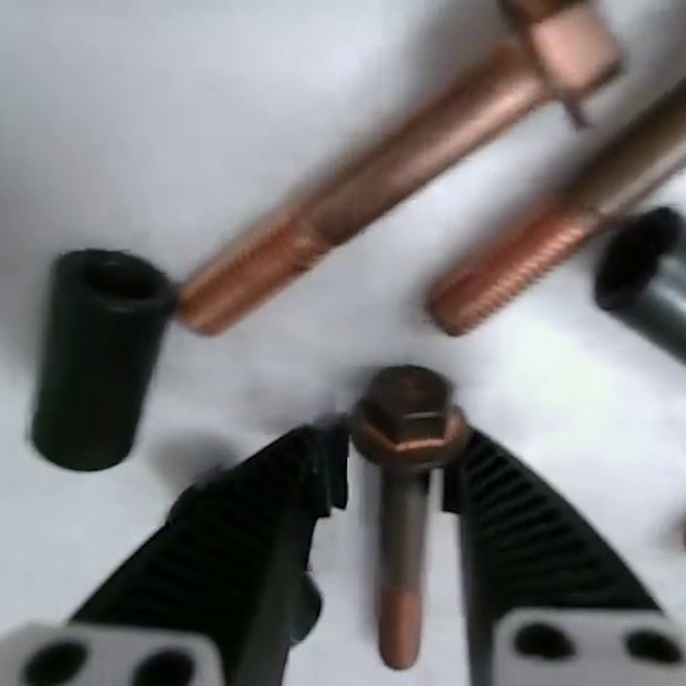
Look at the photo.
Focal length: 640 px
the black sleeve estimated length (mm): 35
the black sleeve at pixel (96, 359) distance from the white table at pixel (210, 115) (mm): 38
the white table range from camera (mm): 89
the held bolt z-depth (mm): 117
